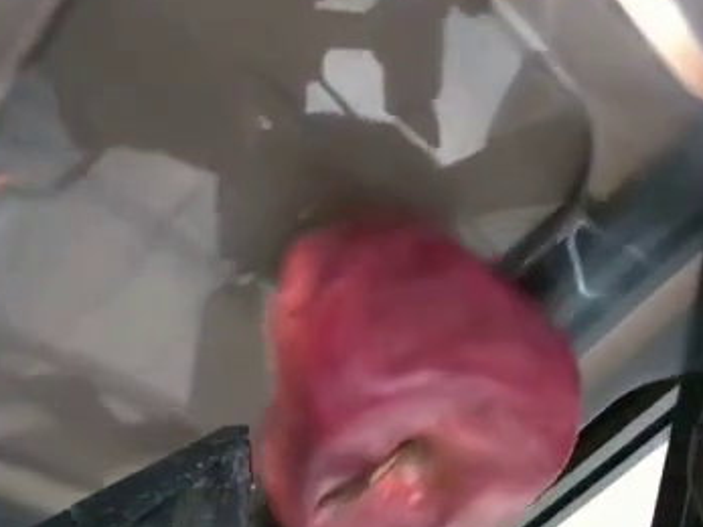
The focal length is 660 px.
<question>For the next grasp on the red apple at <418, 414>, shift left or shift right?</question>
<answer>left</answer>
